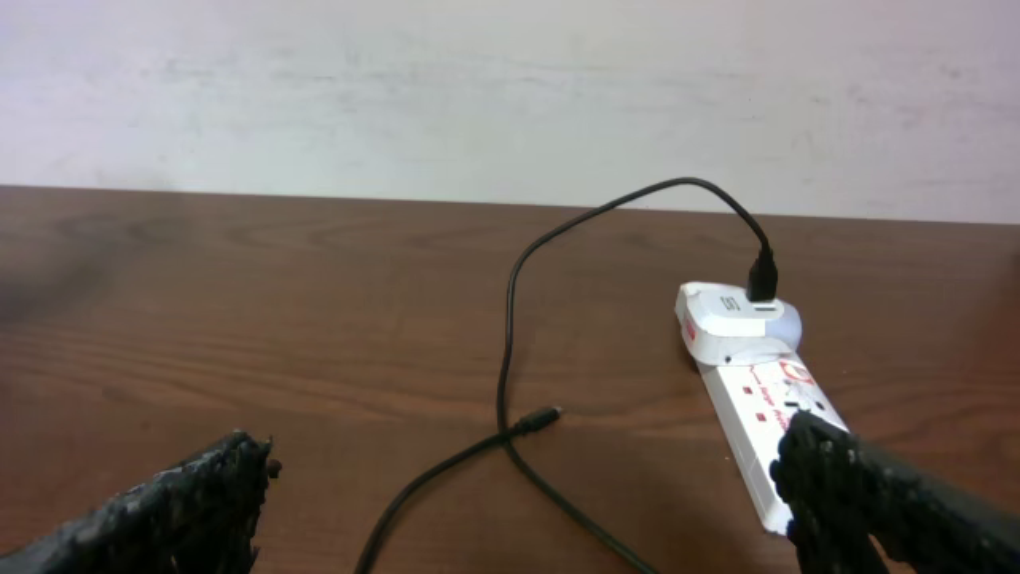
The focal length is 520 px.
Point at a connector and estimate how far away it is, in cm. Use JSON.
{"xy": [762, 278], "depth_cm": 32.8}
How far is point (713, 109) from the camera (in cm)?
54.1
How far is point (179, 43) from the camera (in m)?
0.541
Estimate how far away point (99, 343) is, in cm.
38.1
